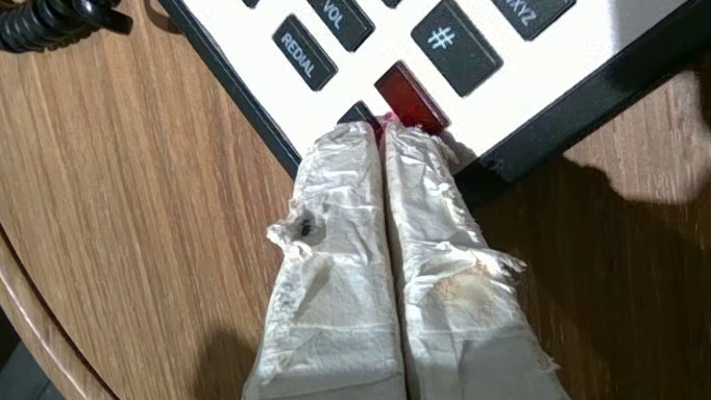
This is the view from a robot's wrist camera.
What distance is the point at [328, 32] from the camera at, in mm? 129
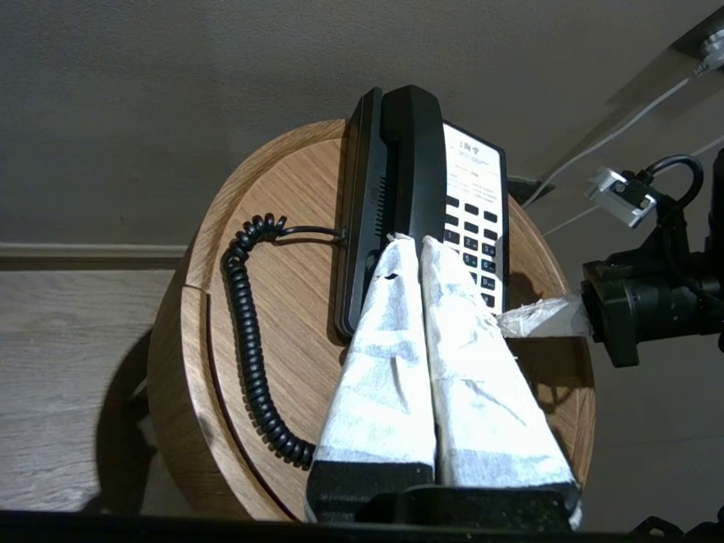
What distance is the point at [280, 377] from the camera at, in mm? 336
